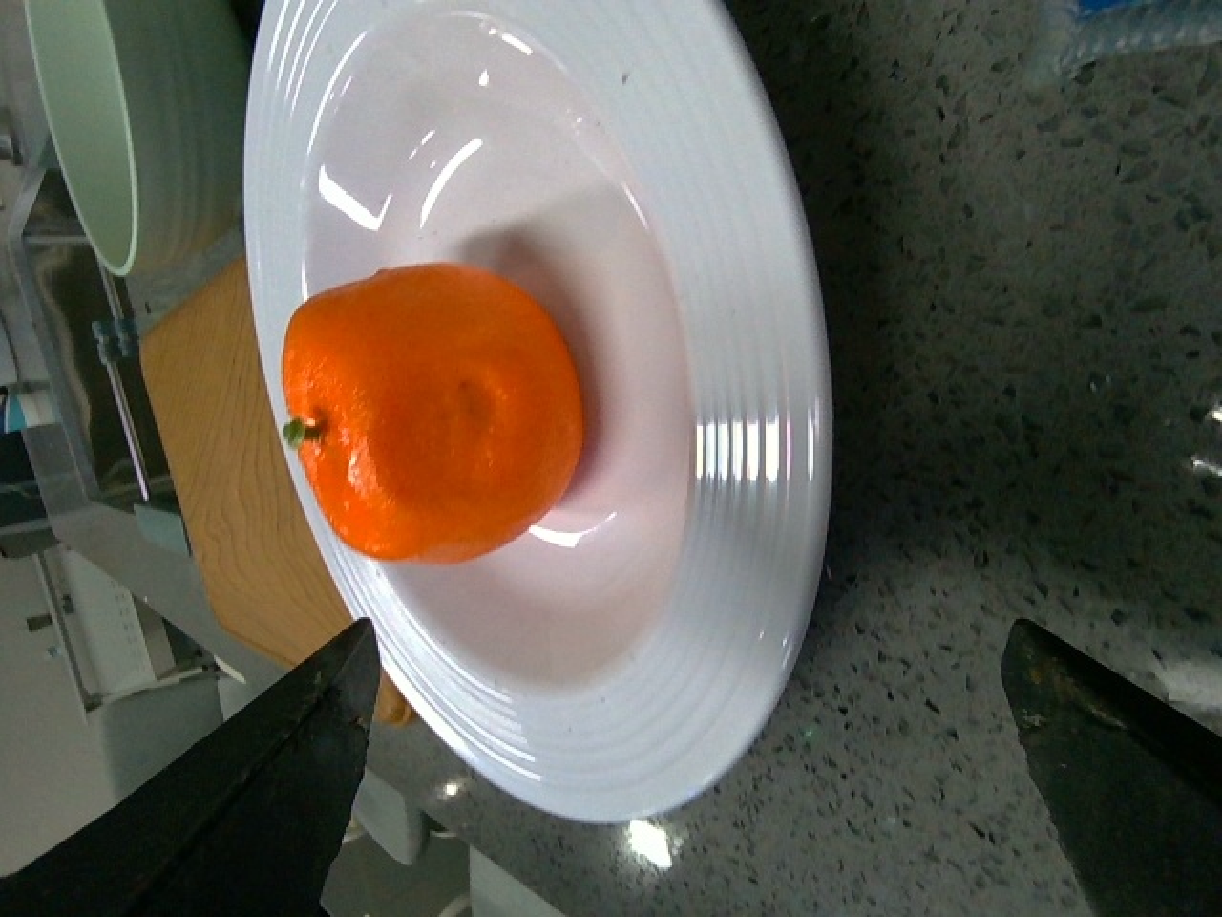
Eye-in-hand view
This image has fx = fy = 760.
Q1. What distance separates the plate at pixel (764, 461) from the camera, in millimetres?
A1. Roughly 116 mm from the viewpoint.

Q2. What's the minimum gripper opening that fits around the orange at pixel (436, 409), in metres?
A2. 0.068 m or so.

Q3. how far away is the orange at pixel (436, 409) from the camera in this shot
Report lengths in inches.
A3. Approximately 6.2 in.

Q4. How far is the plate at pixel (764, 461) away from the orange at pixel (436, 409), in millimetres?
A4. 73 mm

